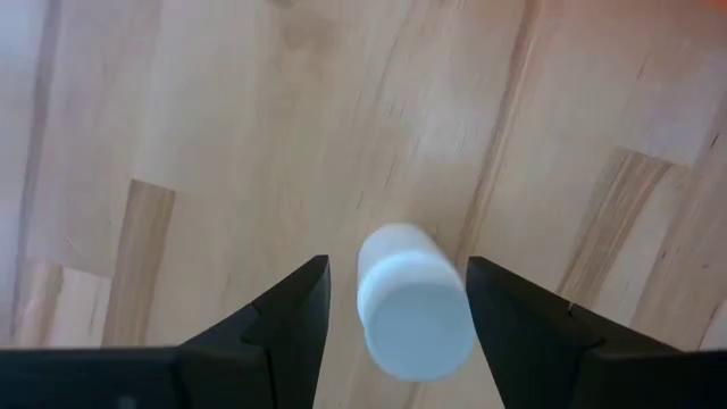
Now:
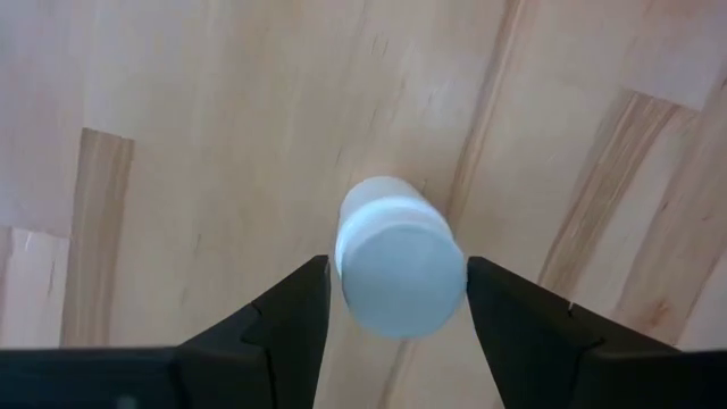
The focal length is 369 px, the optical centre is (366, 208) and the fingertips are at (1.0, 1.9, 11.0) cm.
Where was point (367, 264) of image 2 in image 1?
[387, 312]
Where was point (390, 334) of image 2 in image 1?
[407, 377]
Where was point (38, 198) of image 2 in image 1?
[87, 241]
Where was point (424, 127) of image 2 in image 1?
[437, 178]
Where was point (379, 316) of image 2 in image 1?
[399, 360]
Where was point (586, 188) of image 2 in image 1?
[587, 237]
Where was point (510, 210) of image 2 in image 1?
[517, 255]
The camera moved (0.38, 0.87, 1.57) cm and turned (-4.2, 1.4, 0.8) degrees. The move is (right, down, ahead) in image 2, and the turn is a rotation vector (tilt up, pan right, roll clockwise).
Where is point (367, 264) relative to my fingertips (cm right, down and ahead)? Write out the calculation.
In image 1: (387, 312)
Lens distortion: small
Without the rotation = (387, 312) rotated by (4.2, -1.4, -0.8) degrees = (379, 283)
Disparity in y = 283 - 264 = 19 px
Pixels from centre = 283 - 208 = 75 px
Depth = (focal length * move down - pixels from centre * move ahead) / disparity = (369 * 0.87 - 75 * 1.57) / 19 = (321.03 - 117.75) / 19 = 203.28 / 19 = 10.7 cm
Right of the camera = (x - centre x) * depth / focal length = (367 - 366) * 10.7 / 369 = 0.0 cm
Down from the camera = (y - centre y) * depth / focal length = (264 - 208) * 10.7 / 369 = 1.6 cm
Offset = (right, down, depth) - fingertips = (0.0, 1.6, 10.7) - (1.0, 1.9, 11.0) = (-1.0, -0.3, -0.3) cm
Between the fingers? yes
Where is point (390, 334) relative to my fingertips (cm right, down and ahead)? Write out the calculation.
In image 1: (407, 377)
Lens distortion: small
Without the rotation = (407, 377) rotated by (4.2, -1.4, -0.8) degrees = (399, 344)
Disparity in y = 344 - 334 = 10 px
Pixels from centre = 344 - 208 = 136 px
Depth = (focal length * move down - pixels from centre * move ahead) / disparity = (369 * 0.87 - 136 * 1.57) / 10 = (321.03 - 213.52) / 10 = 107.51 / 10 = 10.8 cm
Right of the camera = (x - centre x) * depth / focal length = (390 - 366) * 10.8 / 369 = 0.7 cm
Down from the camera = (y - centre y) * depth / focal length = (334 - 208) * 10.8 / 369 = 3.7 cm
Offset = (right, down, depth) - fingertips = (0.7, 3.7, 10.8) - (1.0, 1.9, 11.0) = (-0.3, 1.8, -0.2) cm
Between the fingers? maybe
